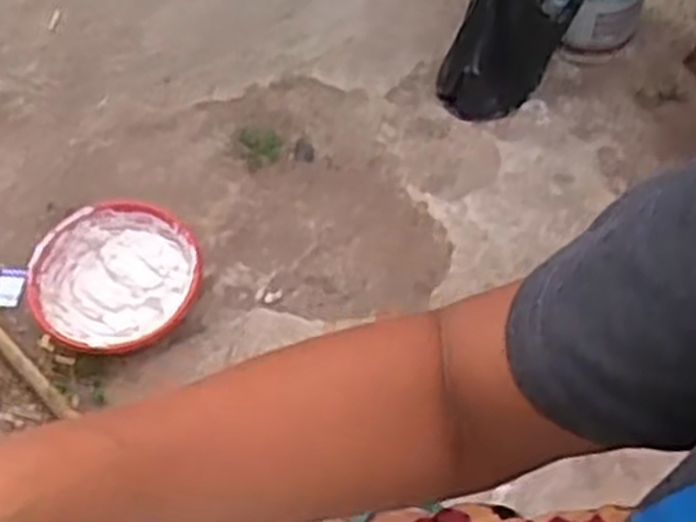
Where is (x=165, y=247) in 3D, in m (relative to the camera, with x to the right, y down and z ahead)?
(-0.292, -0.021, 1.563)

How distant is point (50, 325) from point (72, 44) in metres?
0.610

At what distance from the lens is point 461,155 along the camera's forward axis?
66.42 inches

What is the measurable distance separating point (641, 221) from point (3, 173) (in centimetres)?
157.3

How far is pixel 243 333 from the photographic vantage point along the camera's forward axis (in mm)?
1582

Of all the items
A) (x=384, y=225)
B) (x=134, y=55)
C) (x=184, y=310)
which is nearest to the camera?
(x=184, y=310)

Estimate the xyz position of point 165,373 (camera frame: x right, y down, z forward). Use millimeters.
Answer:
(-290, 179, 1552)

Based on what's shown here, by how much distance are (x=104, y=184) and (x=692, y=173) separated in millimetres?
1507

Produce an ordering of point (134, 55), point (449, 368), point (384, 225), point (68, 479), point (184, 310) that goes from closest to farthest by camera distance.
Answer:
point (68, 479), point (449, 368), point (184, 310), point (384, 225), point (134, 55)

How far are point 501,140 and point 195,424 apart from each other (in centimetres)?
148.4

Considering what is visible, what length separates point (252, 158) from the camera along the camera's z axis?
171.7cm

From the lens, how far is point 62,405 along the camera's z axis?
1.470m

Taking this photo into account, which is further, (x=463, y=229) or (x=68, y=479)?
(x=463, y=229)

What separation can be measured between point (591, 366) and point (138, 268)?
133.3 centimetres

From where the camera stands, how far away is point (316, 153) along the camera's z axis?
5.577ft

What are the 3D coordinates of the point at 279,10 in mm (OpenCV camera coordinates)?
(-133, -487, 1892)

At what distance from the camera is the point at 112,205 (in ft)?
5.139

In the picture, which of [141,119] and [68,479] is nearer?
[68,479]

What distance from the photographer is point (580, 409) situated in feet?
1.043

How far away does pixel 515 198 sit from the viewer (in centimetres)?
168.4

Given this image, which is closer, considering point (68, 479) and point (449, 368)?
point (68, 479)

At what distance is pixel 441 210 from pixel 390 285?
0.153 metres

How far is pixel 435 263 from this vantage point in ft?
5.406
